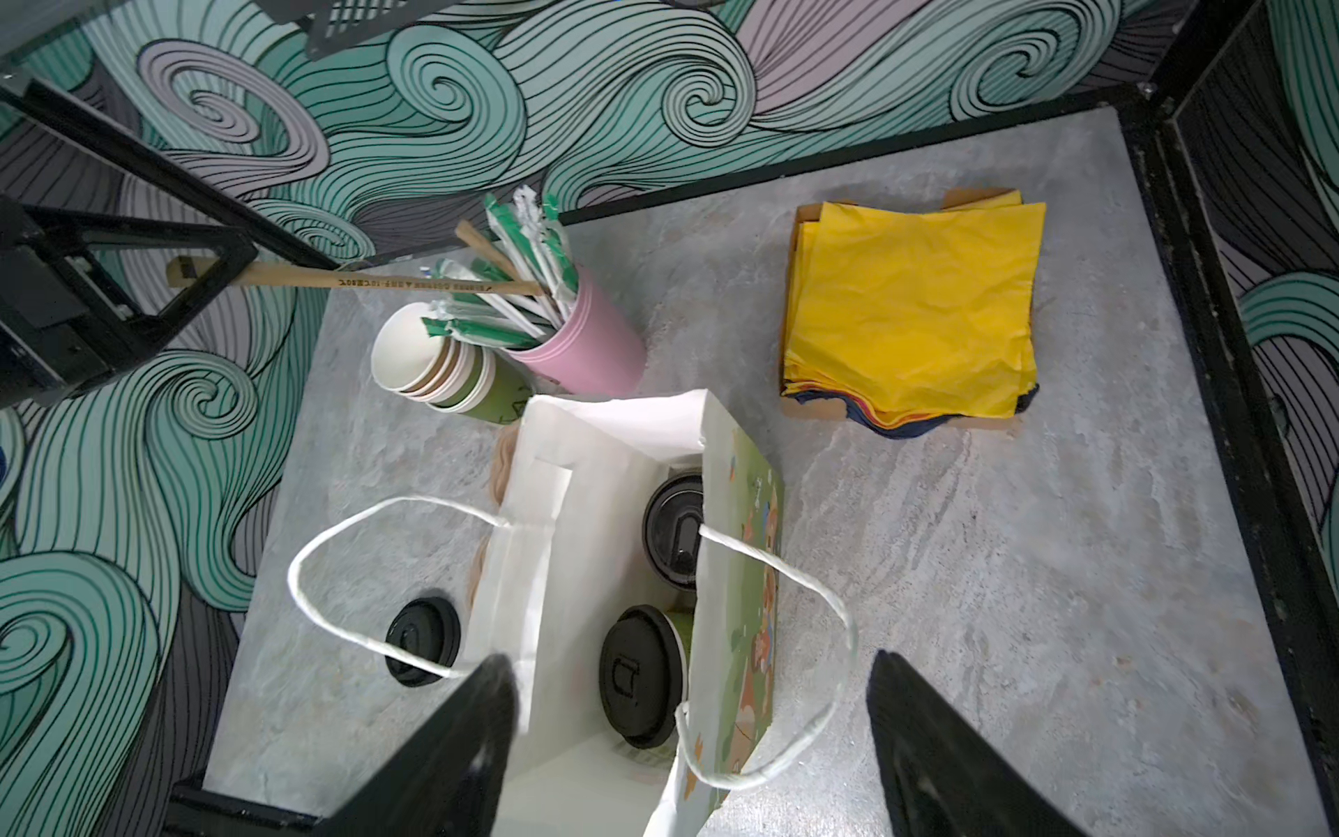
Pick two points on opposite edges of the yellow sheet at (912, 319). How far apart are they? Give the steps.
Actual size ≈ 19.7 cm
Edges: (911, 415), (915, 215)
Apparent size = √((915 - 911)² + (415 - 215)²) = 200 px
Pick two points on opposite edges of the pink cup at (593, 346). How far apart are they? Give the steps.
Actual size ≈ 9.5 cm
Edges: (560, 384), (621, 315)
Apparent size = √((621 - 560)² + (384 - 315)²) = 92 px
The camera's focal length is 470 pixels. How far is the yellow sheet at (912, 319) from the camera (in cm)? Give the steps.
Distance = focal length · actual size / apparent size = 470 · 19.7 / 200 = 46.3 cm
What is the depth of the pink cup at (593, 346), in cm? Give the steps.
Distance = focal length · actual size / apparent size = 470 · 9.5 / 92 = 48.5 cm
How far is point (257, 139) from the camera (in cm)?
61.0
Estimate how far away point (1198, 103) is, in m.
0.471
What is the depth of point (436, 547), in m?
0.597
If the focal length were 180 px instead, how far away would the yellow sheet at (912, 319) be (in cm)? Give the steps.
Distance = focal length · actual size / apparent size = 180 · 19.7 / 200 = 17.7 cm
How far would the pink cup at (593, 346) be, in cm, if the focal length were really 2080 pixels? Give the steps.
Distance = focal length · actual size / apparent size = 2080 · 9.5 / 92 = 214.8 cm
